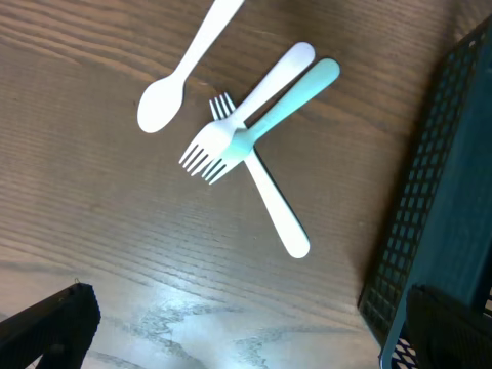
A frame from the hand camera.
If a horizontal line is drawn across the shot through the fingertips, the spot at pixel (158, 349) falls below it.
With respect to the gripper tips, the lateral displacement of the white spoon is 7.8cm left.
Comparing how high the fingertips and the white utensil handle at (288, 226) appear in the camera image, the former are lower.
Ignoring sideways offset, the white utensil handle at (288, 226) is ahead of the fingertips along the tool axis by 18.7cm.
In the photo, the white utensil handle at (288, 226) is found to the right of the gripper.
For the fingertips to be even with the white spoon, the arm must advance 22.6cm.
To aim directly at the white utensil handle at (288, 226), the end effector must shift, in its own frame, down.
